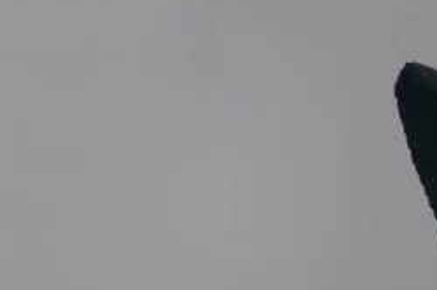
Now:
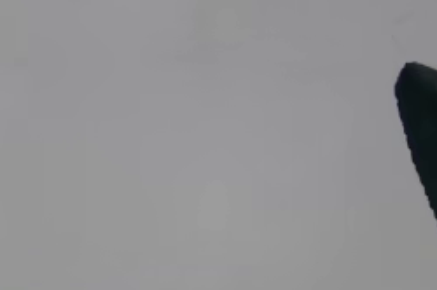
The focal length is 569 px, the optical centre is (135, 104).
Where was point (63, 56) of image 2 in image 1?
[65, 57]
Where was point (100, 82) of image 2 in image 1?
[101, 83]
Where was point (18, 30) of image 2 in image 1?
[19, 31]
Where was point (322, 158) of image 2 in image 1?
[323, 158]
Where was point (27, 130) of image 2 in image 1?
[28, 130]
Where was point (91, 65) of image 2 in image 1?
[93, 66]
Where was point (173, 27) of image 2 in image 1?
[174, 27]
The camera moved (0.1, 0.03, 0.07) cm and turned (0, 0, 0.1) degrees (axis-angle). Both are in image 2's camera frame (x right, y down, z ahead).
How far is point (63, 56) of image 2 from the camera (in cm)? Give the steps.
In image 1: (65, 57)
Lens distortion: small
Without the rotation = (65, 57) rotated by (0, 0, -0.1) degrees = (65, 57)
Shift in x = 65 - 63 = 2 px, too small to triangulate
Estimated depth ≈ 36.0 cm
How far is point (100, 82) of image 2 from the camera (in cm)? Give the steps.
In image 1: (101, 83)
Lens distortion: small
Without the rotation = (101, 83) rotated by (0, 0, -0.1) degrees = (101, 83)
Shift in x = 101 - 100 = 1 px, too small to triangulate
Estimated depth ≈ 34.3 cm
